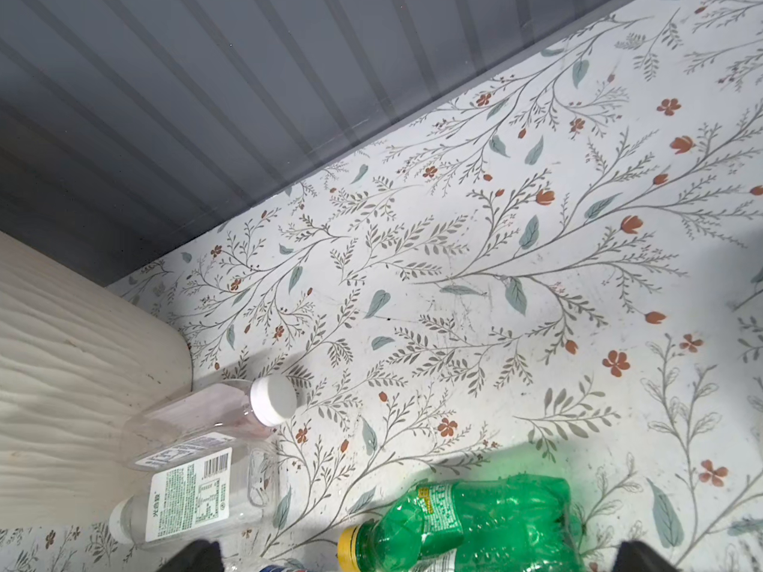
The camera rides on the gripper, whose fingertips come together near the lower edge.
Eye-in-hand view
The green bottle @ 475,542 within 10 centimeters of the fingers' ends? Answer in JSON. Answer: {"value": false}
